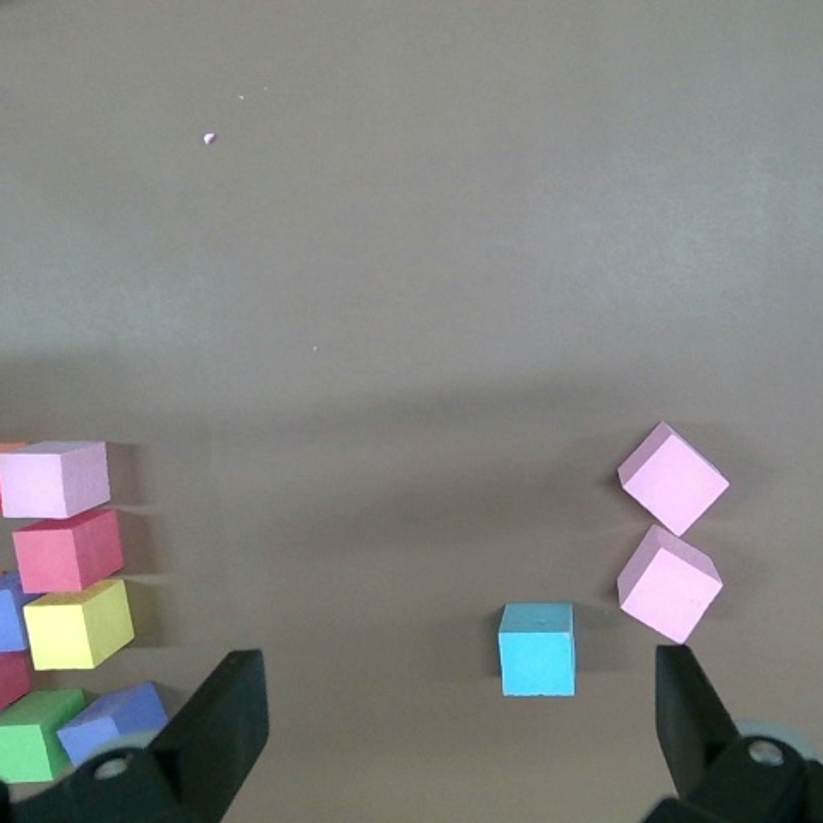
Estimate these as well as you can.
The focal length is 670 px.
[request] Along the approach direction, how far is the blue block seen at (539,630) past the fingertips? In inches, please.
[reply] Still 15.1 inches.
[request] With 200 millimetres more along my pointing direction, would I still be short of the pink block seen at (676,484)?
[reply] yes
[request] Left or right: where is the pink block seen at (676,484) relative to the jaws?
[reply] Should be right.
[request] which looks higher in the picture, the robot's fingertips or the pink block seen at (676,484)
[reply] In the picture, the pink block seen at (676,484) appears higher than the robot's fingertips.
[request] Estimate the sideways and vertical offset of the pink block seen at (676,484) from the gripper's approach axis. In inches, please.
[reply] In gripper coordinates, pointing the fingers straight at the pink block seen at (676,484) calls for a shift of 5.8 inches right and 1.5 inches down.
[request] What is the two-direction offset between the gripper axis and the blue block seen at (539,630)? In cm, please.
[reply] The gripper should go 4.2 centimetres right and 17.0 centimetres down.
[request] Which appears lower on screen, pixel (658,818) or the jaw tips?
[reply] Pixel (658,818) is lower in the image.
